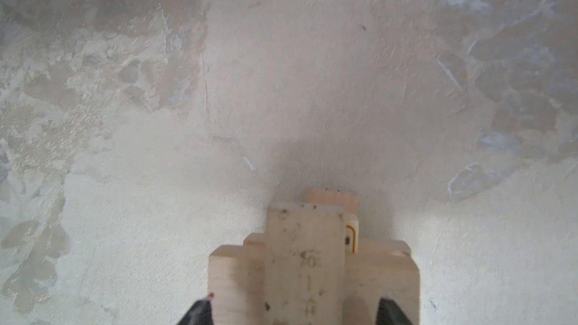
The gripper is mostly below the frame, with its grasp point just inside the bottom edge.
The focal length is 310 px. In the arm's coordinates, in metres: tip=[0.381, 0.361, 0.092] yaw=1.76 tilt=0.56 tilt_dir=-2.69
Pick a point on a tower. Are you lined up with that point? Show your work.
Tower: at (303, 280)
Where the gripper would land: (291, 322)
Offset right in the picture ~ 0.003 m
Offset up in the picture ~ 0.013 m
Picture right, in the arm's axes = (cos(yaw), sin(yaw)) = (cos(1.76), sin(1.76)) = (-0.188, 0.982)
Picture up, in the arm's axes = (-sin(yaw), cos(yaw)) = (-0.982, -0.188)
Move = offset right * picture right + offset up * picture up = 0.003 * (-0.188, 0.982) + 0.013 * (-0.982, -0.188) = (-0.013, 0.001) m
Target = tip + move = (0.381, 0.361) + (-0.013, 0.001) = (0.368, 0.362) m
Length of the move = sqrt((-0.013)**2 + 0.001**2) = 0.013 m
Lined up (within 0.02 m)? 0.013 < 0.02, so yes
